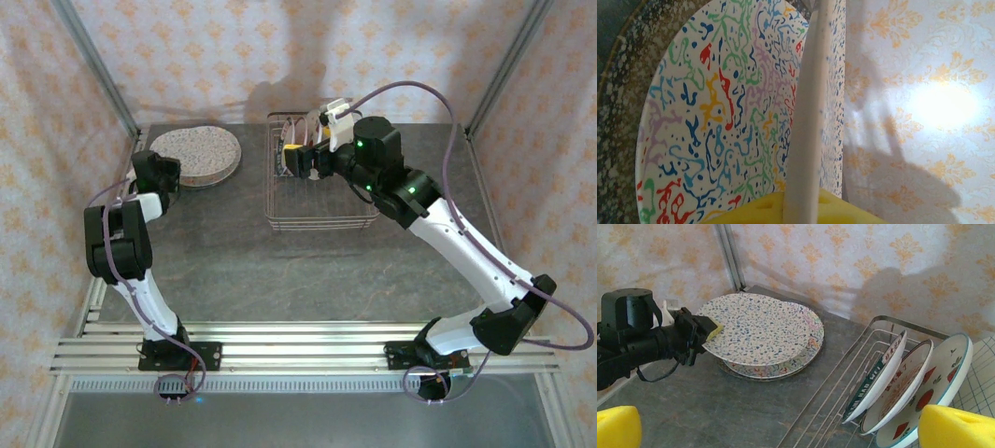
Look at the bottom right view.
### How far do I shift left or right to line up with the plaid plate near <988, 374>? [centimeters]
28.1 right

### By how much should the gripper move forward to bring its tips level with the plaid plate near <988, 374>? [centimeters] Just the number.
22.9

